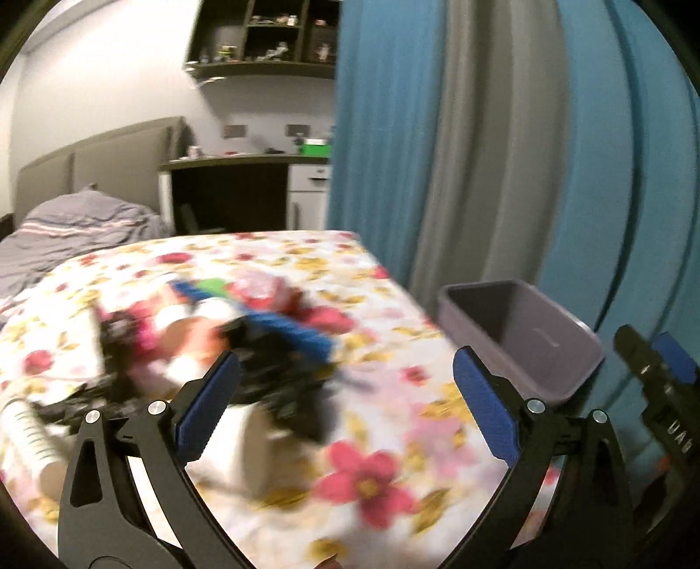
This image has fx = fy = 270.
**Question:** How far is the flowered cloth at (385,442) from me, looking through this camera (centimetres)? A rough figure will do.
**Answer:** 19 centimetres

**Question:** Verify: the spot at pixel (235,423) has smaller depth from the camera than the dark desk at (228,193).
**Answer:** yep

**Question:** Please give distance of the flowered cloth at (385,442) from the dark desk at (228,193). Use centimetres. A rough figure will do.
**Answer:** 158 centimetres

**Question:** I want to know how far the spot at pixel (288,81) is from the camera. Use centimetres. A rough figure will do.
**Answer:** 148 centimetres

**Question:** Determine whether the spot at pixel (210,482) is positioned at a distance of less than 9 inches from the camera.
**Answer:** yep

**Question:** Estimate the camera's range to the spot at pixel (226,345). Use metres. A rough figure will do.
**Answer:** 0.19 metres

